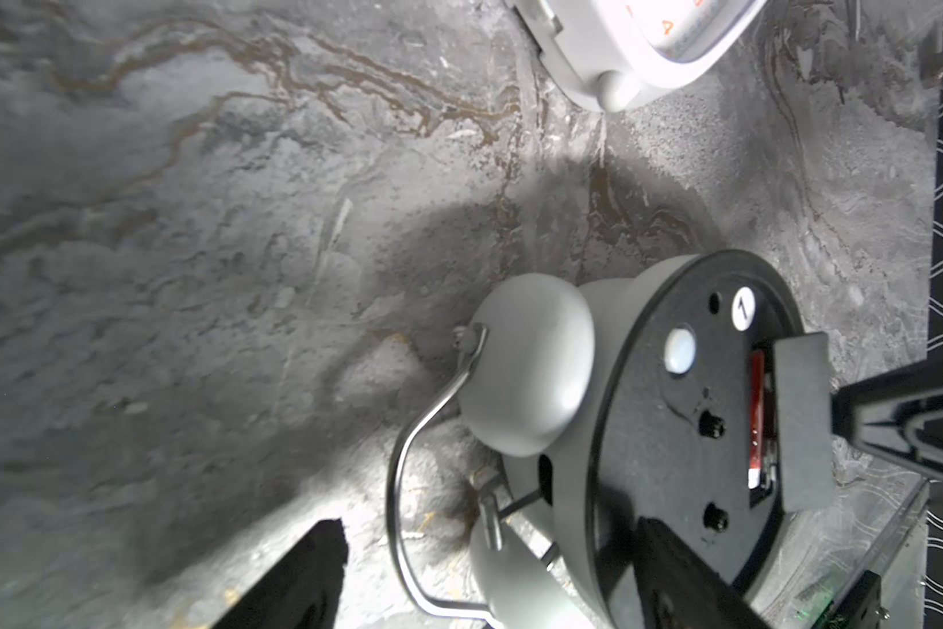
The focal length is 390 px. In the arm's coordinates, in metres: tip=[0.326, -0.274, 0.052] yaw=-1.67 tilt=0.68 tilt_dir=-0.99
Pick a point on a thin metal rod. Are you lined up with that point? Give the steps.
Thin metal rod: at (437, 607)
Spot straight below the gripper: (430, 482)
Error right in the image ≈ -0.003 m
Error up in the image ≈ -0.031 m
Image right, in the arm's axes = (cos(yaw), sin(yaw)) = (cos(-1.67), sin(-1.67)) = (-0.099, -0.995)
Image up, in the arm's axes = (-sin(yaw), cos(yaw)) = (0.995, -0.099)
Move = error right * image right + error up * image up = -0.003 * (-0.099, -0.995) + (-0.031) * (0.995, -0.099) = (-0.031, 0.006) m
New position = tip + move = (0.326, -0.274) + (-0.031, 0.006) = (0.295, -0.268) m
Length of the move = sqrt((-0.031)^2 + 0.006^2) = 0.032 m
Lined up (within 0.02 m)? 0.032 >= 0.02, so no
